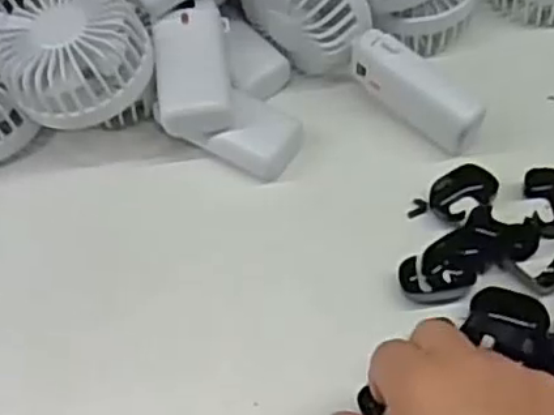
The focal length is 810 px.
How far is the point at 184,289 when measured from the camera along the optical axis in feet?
1.615

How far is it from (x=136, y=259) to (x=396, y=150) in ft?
0.588

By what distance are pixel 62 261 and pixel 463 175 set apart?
0.253 meters

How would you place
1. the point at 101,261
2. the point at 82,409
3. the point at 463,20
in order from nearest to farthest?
the point at 82,409, the point at 101,261, the point at 463,20

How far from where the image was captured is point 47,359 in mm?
466

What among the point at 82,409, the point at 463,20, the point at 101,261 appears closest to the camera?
the point at 82,409

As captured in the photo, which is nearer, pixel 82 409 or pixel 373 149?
pixel 82 409

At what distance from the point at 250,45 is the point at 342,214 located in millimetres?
139

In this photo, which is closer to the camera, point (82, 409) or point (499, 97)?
point (82, 409)

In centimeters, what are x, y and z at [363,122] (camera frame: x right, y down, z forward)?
(5.9, -5.8, 54.5)

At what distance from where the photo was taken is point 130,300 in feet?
1.599

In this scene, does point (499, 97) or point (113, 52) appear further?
point (499, 97)

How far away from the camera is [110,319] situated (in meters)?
0.481

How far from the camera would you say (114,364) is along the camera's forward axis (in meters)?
0.464

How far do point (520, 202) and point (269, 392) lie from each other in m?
0.190

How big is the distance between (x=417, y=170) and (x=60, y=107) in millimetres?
219

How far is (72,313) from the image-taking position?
48.3 cm

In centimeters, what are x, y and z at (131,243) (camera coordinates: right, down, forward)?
(-9.0, 2.2, 50.8)

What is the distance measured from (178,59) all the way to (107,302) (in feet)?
0.509

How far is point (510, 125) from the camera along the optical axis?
1.746ft

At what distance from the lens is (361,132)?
54.1 cm

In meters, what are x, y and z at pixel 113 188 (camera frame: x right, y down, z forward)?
(-0.105, -0.012, 0.530)

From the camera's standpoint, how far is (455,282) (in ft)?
1.525
